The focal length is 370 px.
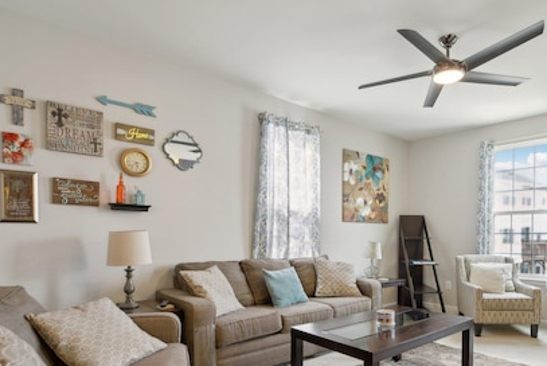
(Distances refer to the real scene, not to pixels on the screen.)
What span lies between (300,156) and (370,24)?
75.2 inches

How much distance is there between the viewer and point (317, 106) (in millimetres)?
4513

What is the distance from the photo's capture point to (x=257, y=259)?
380 cm

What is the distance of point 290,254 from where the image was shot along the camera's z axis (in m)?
4.20

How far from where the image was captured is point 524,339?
11.3 ft

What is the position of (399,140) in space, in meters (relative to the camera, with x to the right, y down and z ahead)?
(2.04, -0.67, 5.70)

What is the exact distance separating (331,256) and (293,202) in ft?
3.21

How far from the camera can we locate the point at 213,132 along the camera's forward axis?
385 cm

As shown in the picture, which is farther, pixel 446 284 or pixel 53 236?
pixel 446 284

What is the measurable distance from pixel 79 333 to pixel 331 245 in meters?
3.28

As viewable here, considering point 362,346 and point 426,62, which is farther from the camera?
point 426,62

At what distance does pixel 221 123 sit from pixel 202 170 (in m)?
0.54

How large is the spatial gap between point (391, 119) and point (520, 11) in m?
2.43

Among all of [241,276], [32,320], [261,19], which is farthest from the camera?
[241,276]

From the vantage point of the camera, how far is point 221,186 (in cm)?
385

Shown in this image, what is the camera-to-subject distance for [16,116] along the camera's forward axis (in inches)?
116

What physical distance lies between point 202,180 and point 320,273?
153 cm

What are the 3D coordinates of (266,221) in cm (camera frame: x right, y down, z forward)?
(-5, 43, 400)

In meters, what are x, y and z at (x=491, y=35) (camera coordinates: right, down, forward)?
(1.64, -1.10, 2.66)

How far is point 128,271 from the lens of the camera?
2.98m

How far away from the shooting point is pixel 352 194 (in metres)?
4.97

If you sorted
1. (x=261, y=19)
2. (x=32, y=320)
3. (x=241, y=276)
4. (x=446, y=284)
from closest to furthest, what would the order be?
1. (x=32, y=320)
2. (x=261, y=19)
3. (x=241, y=276)
4. (x=446, y=284)

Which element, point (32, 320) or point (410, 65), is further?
point (410, 65)
